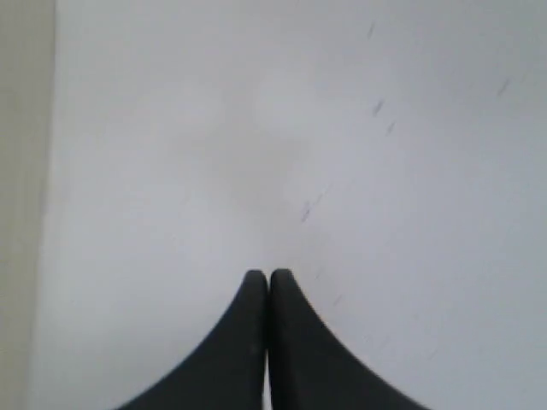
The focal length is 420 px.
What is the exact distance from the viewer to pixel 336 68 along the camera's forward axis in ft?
1.639

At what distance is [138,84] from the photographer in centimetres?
53.8

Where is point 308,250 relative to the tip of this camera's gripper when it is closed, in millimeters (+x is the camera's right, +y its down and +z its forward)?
(40, 36, 337)

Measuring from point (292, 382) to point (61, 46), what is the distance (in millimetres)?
614

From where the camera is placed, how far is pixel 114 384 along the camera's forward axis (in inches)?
17.86

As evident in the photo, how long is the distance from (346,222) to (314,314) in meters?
0.369

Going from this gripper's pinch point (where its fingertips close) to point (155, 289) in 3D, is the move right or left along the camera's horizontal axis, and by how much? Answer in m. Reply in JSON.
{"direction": "left", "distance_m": 0.131}

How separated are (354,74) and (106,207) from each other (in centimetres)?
33.2

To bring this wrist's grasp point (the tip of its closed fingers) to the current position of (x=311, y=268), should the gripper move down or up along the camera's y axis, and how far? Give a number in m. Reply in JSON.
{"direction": "down", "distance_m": 0.054}

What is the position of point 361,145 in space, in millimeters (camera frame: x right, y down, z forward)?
(100, -48, 469)

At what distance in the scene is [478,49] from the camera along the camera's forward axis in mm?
470

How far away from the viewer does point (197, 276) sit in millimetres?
471

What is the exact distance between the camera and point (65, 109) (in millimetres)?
544

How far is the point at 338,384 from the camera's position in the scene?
0.217 ft

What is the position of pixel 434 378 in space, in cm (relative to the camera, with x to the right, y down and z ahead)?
(15.3, 18.0, 40.2)

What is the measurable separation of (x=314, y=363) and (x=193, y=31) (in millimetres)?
535

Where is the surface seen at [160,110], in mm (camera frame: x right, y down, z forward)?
(-140, -97, 526)

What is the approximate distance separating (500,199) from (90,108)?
1.604 ft

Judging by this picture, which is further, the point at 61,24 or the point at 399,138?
the point at 61,24

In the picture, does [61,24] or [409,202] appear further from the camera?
[61,24]

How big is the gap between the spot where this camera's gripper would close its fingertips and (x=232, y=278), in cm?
35.4

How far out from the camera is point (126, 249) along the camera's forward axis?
0.489m

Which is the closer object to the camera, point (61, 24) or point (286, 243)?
point (286, 243)

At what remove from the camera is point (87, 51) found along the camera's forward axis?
0.559 meters

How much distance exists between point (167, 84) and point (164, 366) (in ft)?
1.089
